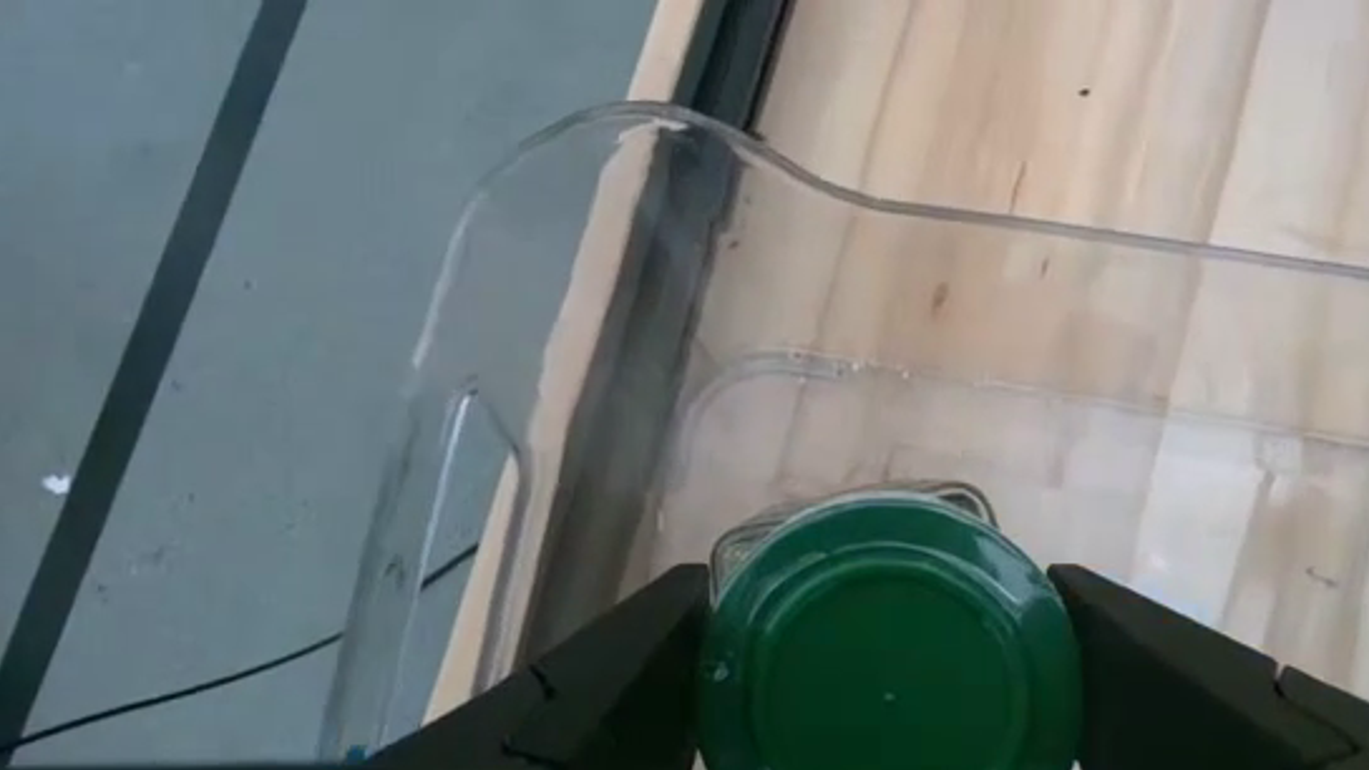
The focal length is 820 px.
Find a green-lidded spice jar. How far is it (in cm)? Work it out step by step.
Location: (889, 680)
Edge pixels: (700, 689), (1080, 689)
Size in pixels = 1080 − 700 = 380 px
Physical size ≈ 4.2 cm
Distance from the camera = focal length × physical size ÷ size in pixels = 820 × 4.2 ÷ 380 = 9.1 cm
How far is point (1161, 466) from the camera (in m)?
0.211
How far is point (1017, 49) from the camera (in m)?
0.228
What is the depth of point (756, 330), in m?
0.225
